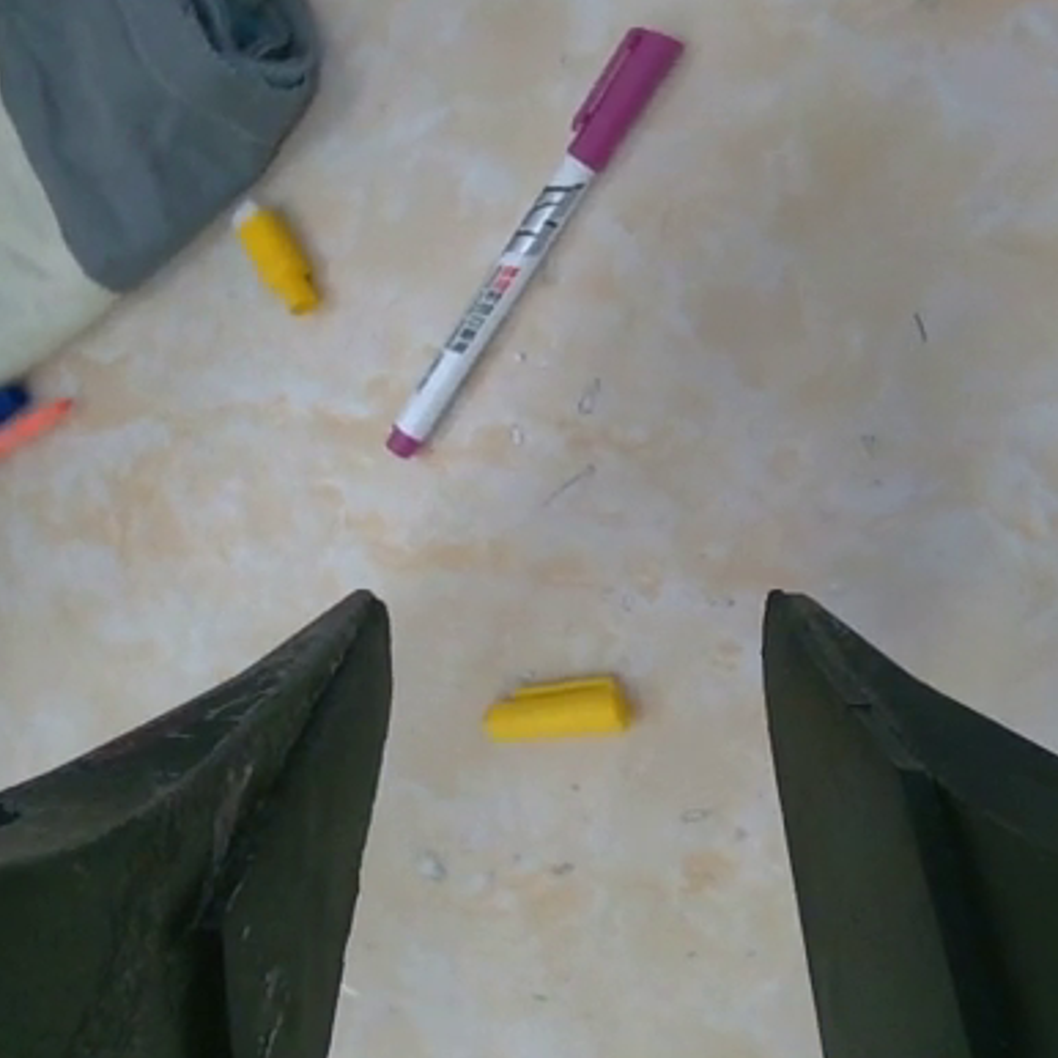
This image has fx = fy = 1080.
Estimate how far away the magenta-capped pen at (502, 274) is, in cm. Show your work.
Actual size ≈ 13.8 cm
Opposite edges: (389, 447), (660, 34)
Apparent size = √((660 - 389)² + (447 - 34)²) = 494 px
Distance = focal length × actual size / apparent size = 1080 × 13.8 / 494 = 30.2 cm
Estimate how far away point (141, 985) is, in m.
0.063
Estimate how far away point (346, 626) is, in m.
0.126
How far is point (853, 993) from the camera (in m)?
0.096
